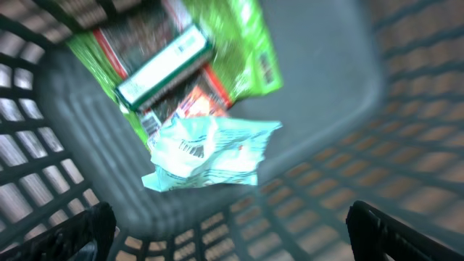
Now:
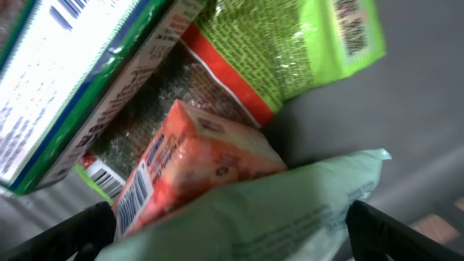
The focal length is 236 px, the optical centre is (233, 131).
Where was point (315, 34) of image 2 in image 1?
[251, 72]
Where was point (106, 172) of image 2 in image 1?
[152, 118]
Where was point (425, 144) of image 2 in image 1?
[300, 130]
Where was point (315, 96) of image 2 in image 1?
[251, 100]
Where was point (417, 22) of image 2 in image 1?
[294, 76]
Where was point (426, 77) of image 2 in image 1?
[299, 99]
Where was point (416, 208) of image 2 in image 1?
[296, 159]
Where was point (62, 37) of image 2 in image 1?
[172, 56]
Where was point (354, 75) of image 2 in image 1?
[269, 94]
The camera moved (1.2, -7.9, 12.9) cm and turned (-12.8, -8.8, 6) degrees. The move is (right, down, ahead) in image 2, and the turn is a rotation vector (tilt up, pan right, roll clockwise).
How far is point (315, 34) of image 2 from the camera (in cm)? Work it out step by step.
Match in image 1: (251, 72)
Lens distortion: small
With the camera's turn undone = (251, 72) rotated by (12.8, 8.8, -6) degrees = (282, 6)
Shift in x = 282 - 315 = -33 px
Pixels from centre = 282 - 233 = 49 px
Depth = (focal length * move right - pixels from centre * move ahead) / shift = (236 * 1.2 - 49 * 12.9) / (-33) = (283.2 - 632.1) / (-33) = -348.9 / (-33) = 10.6 cm
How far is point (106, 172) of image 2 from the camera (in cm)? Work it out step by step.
Match in image 1: (152, 118)
Lens distortion: small
With the camera's turn undone = (152, 118) rotated by (12.8, 8.8, -6) degrees = (185, 72)
Shift in y = 72 - 172 = -100 px
Pixels from centre = 72 - 131 = -59 px
Depth = (focal length * move down - pixels from centre * move ahead) / shift = (236 * (-7.9) - (-59) * 12.9) / (-100) = (-1864.4 - (-761.1)) / (-100) = -1103.3 / (-100) = 11.0 cm
